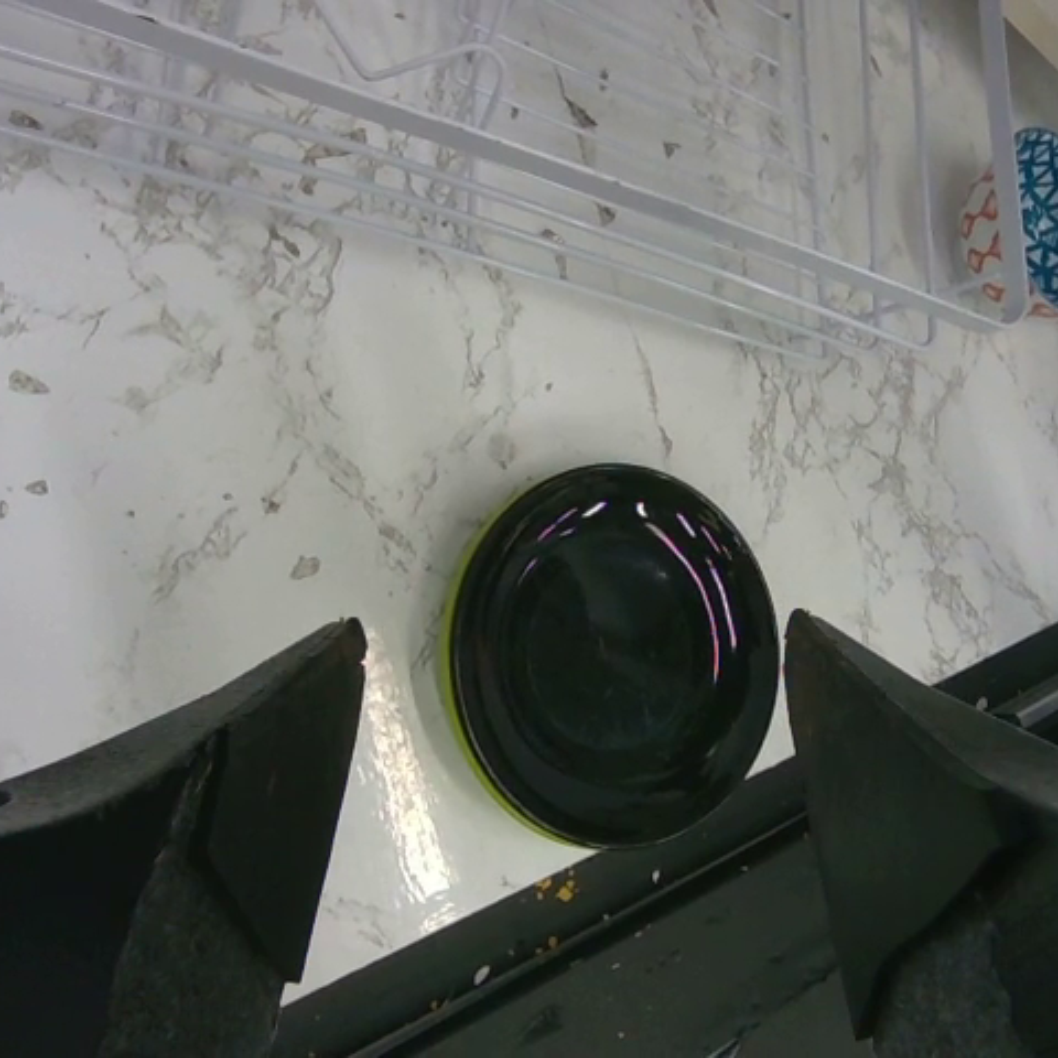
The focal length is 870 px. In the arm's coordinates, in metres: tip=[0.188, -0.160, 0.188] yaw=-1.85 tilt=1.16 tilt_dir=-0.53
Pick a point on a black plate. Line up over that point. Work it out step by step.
Black plate: pixel (613, 649)
Where the gripper would land: (321, 679)
Offset right in the picture ≈ 0.116 m
Offset up in the picture ≈ 0.014 m
Picture right, in the arm's axes = (cos(yaw), sin(yaw)) = (cos(-1.85), sin(-1.85)) = (-0.276, -0.961)
Picture up, in the arm's axes = (-sin(yaw), cos(yaw)) = (0.961, -0.276)
Move = offset right × picture right + offset up × picture up = 0.116 × (-0.276, -0.961) + 0.014 × (0.961, -0.276) = (-0.019, -0.115) m
Target = tip + move = (0.188, -0.160) + (-0.019, -0.115) = (0.169, -0.275) m
Length of the move = √((-0.019)² + (-0.115)²) = 0.117 m
Lined up to begin with (within 0.02 m)? 0.117 ≥ 0.02, so no
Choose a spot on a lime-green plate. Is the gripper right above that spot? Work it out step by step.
Lime-green plate: pixel (463, 730)
Where the gripper would land: (321, 679)
Offset right in the picture ≈ 0.046 m
Offset up in the picture ≈ -0.017 m
Picture right, in the arm's axes = (cos(yaw), sin(yaw)) = (cos(-1.85), sin(-1.85)) = (-0.276, -0.961)
Picture up, in the arm's axes = (-sin(yaw), cos(yaw)) = (0.961, -0.276)
Move = offset right × picture right + offset up × picture up = 0.046 × (-0.276, -0.961) + (-0.017) × (0.961, -0.276) = (-0.029, -0.040) m
Target = tip + move = (0.188, -0.160) + (-0.029, -0.040) = (0.159, -0.200) m
Length of the move = √((-0.029)² + (-0.040)²) = 0.049 m
Lined up (within 0.02 m)? 0.049 ≥ 0.02, so no
